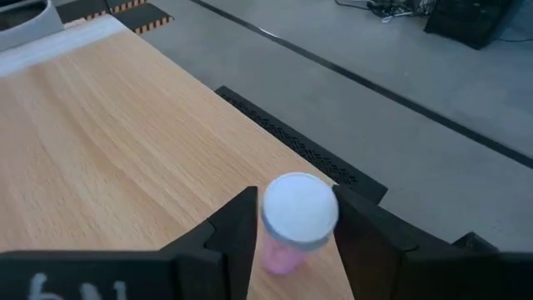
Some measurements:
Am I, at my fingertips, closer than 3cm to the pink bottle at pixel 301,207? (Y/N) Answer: Y
